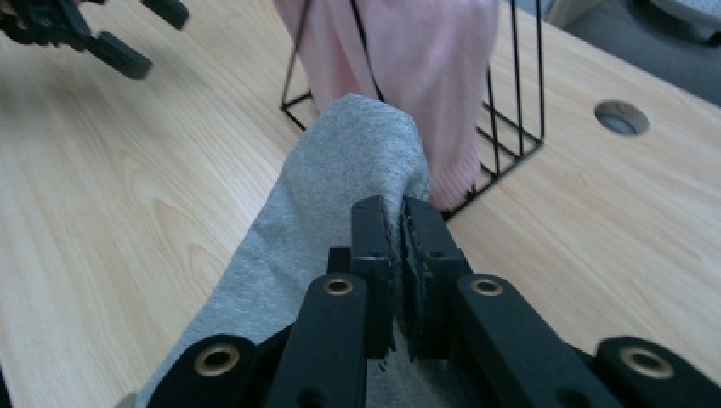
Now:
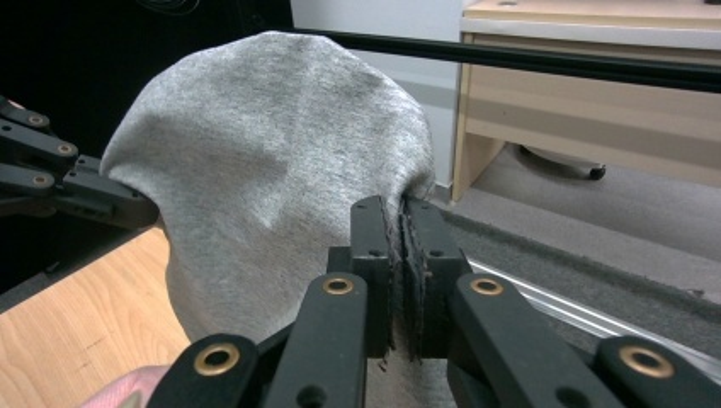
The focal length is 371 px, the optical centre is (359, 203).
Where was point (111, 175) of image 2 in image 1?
moved
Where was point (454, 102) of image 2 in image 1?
out of view
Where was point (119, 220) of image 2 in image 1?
moved
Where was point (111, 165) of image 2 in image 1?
moved
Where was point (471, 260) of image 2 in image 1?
[542, 100]
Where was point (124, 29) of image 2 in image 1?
out of view
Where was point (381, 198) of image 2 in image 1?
moved
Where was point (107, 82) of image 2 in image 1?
out of view
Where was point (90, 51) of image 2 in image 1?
out of view
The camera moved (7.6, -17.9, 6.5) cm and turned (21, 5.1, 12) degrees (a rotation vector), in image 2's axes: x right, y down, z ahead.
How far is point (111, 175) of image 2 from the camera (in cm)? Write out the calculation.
In image 1: it moved, so can't triangulate
Estimated depth ≈ 18.5 cm
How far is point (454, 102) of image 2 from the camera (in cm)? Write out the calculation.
In image 1: out of view, so can't triangulate
Estimated depth ≈ 129.7 cm
